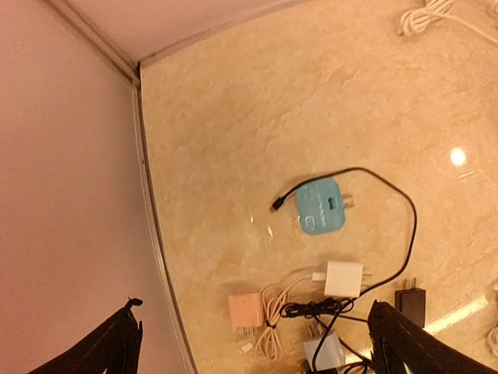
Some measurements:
> How far apart sideways are the gripper tips and the black adapter @ <408, 299>, and in what direction? Report lengths in millimetres.
186 right
